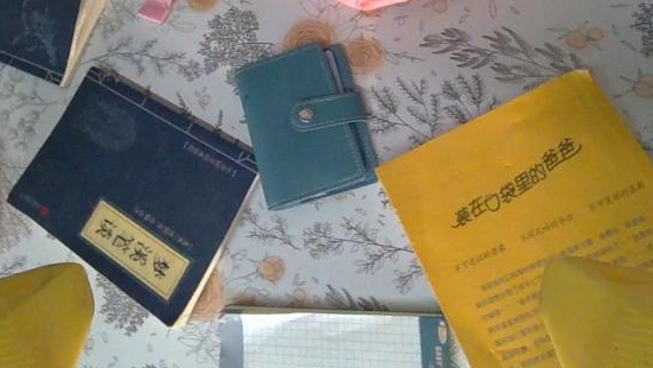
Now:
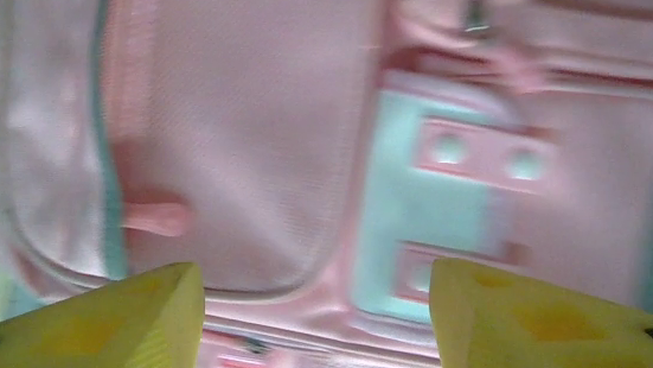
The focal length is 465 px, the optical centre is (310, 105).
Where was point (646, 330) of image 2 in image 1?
on the gripper
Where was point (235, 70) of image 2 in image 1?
out of view
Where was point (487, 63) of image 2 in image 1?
out of view
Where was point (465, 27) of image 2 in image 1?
out of view
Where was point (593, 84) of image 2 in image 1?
out of view
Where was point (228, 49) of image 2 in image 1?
out of view
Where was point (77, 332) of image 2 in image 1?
on the gripper
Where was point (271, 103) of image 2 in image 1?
out of view
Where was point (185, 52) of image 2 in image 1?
out of view
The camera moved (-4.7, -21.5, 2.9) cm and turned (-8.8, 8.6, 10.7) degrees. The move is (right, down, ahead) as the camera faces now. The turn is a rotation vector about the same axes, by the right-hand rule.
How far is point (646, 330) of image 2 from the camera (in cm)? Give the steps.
Same point in image 1: it moves with the camera, so can't triangulate
Estimated depth: about 6.3 cm
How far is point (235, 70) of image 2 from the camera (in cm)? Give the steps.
Same point in image 1: out of view, so can't triangulate
Estimated depth: about 19.9 cm
